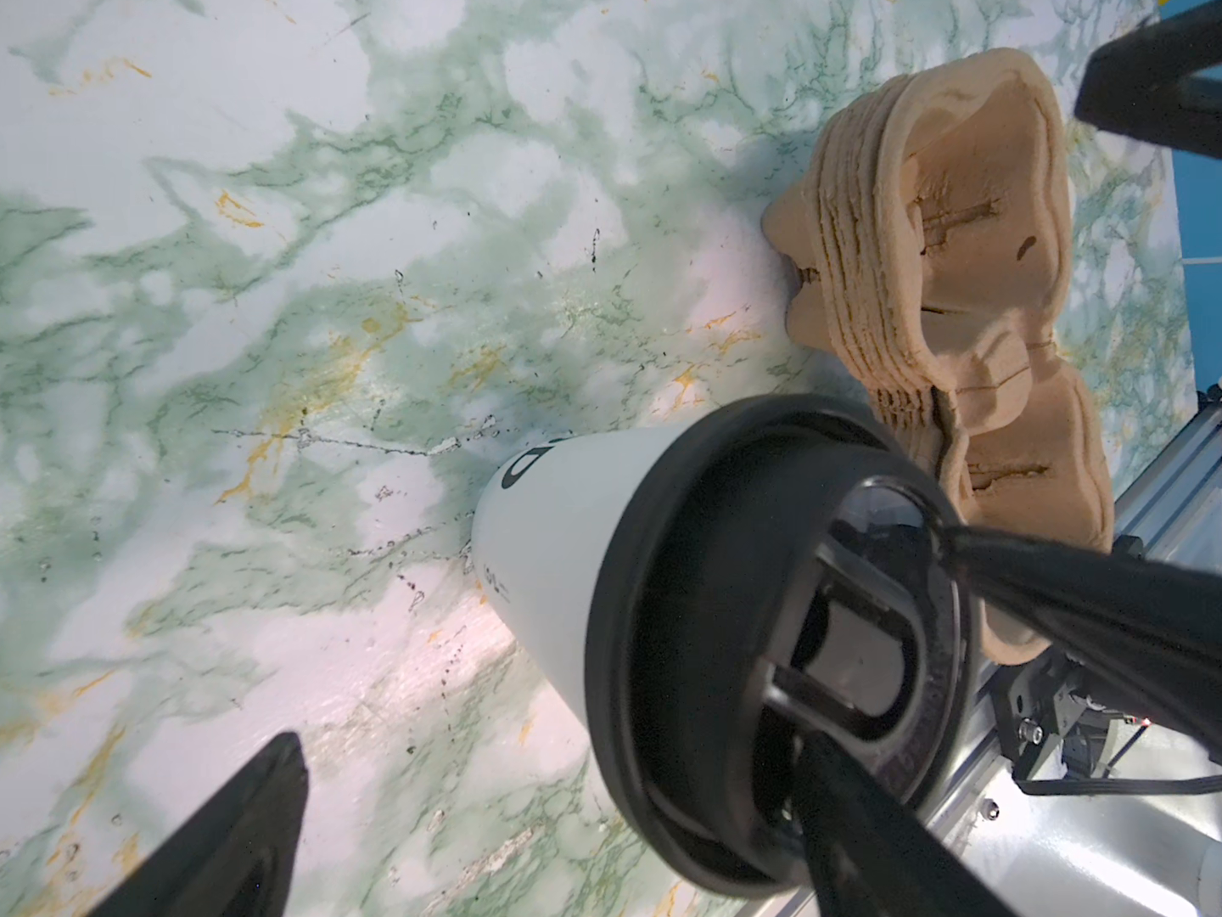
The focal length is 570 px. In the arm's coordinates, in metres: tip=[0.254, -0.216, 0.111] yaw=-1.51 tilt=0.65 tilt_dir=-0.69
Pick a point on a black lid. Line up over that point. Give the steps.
Black lid: at (778, 610)
Where the gripper would land: (392, 605)
Offset right in the picture: about 0.028 m
Offset up in the picture: about 0.026 m
Picture right, in the arm's axes = (cos(yaw), sin(yaw)) = (cos(-1.51), sin(-1.51)) = (0.061, -0.998)
Picture up, in the arm's axes = (-sin(yaw), cos(yaw)) = (0.998, 0.061)
Move = offset right * picture right + offset up * picture up = 0.028 * (0.061, -0.998) + 0.026 * (0.998, 0.061) = (0.028, -0.026) m
Target = tip + move = (0.254, -0.216) + (0.028, -0.026) = (0.282, -0.242) m
Length of the move = sqrt(0.028^2 + (-0.026)^2) = 0.038 m
Lined up before the move (within 0.02 m)? 0.038 >= 0.02, so no
